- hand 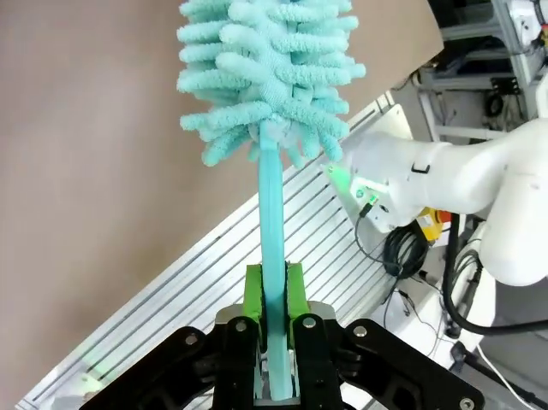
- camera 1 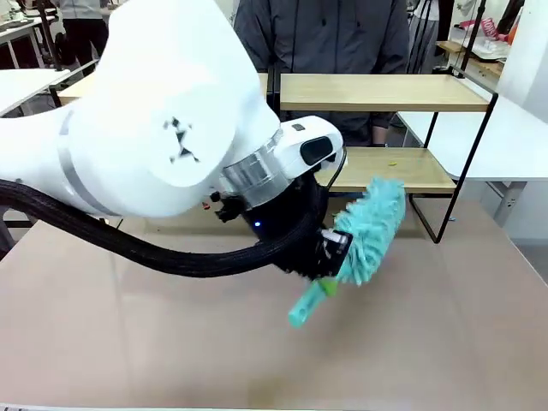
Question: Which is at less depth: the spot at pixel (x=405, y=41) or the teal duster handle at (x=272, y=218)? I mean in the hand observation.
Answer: the teal duster handle at (x=272, y=218)

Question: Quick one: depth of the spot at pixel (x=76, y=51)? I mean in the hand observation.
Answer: 23.9 cm

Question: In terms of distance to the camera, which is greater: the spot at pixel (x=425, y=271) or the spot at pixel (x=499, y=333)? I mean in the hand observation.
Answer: the spot at pixel (x=425, y=271)

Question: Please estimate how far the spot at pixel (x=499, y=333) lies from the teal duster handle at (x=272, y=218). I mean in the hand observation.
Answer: 61.7 cm

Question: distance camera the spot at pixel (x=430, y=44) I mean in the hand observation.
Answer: 44.5 cm

